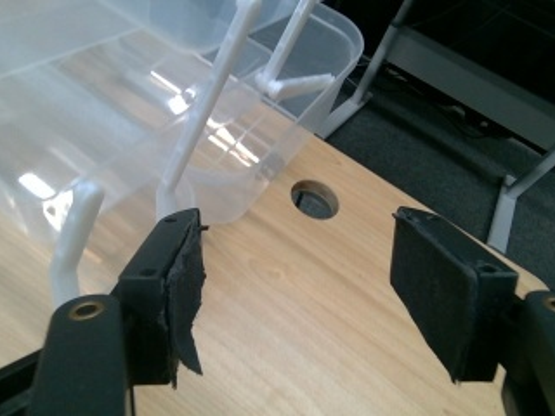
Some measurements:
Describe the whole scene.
Two black gripper fingers with ragged padding reach in over a pale wood-grain tabletop that has a round hole in it. Clear plastic containers and white rods or handles take up the upper left. Beyond the table's edge there is a dark carpeted floor and grey metal legs or supports.
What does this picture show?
A black two-fingered gripper is held open above a light wooden table with a clear plastic bin and some white rods on it.
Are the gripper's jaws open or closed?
Open
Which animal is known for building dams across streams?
The beaver
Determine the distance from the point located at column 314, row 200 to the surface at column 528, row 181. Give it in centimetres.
143.8 cm.
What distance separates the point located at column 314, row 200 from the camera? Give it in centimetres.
38.3 cm.
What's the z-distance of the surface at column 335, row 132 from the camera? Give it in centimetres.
153.8 cm.
